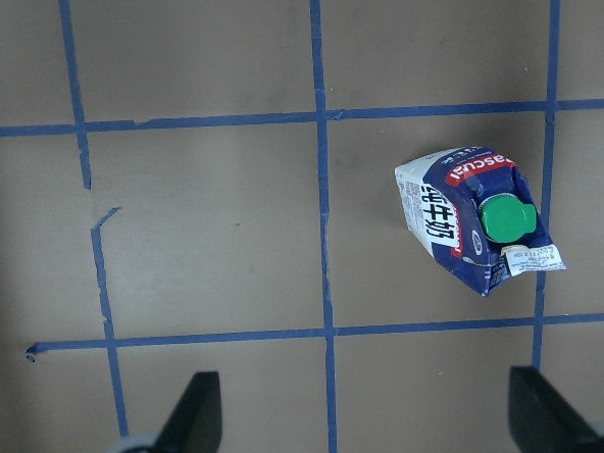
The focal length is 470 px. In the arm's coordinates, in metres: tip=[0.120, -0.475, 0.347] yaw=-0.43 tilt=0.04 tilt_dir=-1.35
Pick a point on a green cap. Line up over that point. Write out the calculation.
Green cap: pixel (509, 218)
Going straight down, the gripper lands at: (331, 217)
Error right in the picture ≈ 0.112 m
Error up in the picture ≈ 0.026 m
Picture right, in the arm's axes = (cos(yaw), sin(yaw)) = (cos(-0.43), sin(-0.43)) = (0.909, -0.417)
Picture up, in the arm's axes = (-sin(yaw), cos(yaw)) = (0.417, 0.909)
Move = error right * picture right + error up * picture up = 0.112 * (0.909, -0.417) + 0.026 * (0.417, 0.909) = (0.113, -0.023) m
Target = tip + move = (0.120, -0.475) + (0.113, -0.023) = (0.233, -0.498) m
Distance to move = sqrt(0.113^2 + (-0.023)^2) = 0.115 m
Lined up before moving (within 0.02 m)? 0.115 >= 0.02, so no
